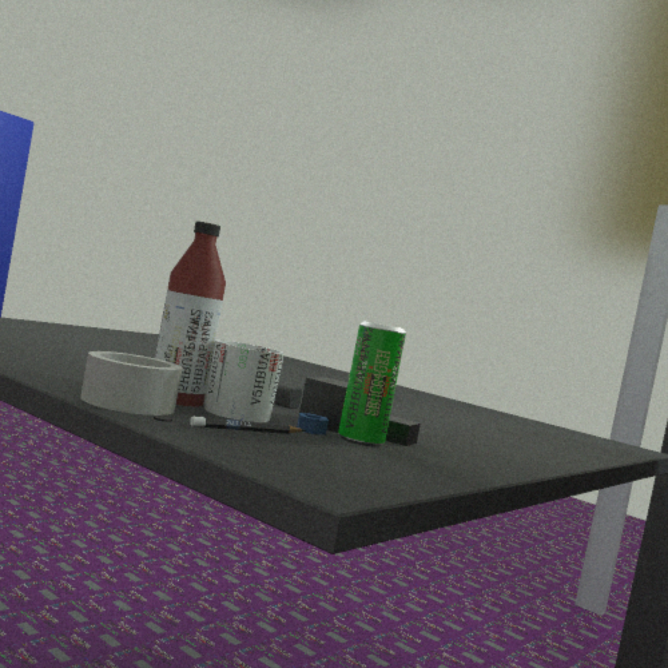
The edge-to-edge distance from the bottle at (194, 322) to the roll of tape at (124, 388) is 0.009 m.
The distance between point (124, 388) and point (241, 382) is 0.135 m.
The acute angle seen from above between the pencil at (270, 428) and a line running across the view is 34°.
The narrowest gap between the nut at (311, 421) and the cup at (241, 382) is 0.033 m.
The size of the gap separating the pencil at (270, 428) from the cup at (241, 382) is 0.045 m.
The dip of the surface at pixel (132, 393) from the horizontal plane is 90°.
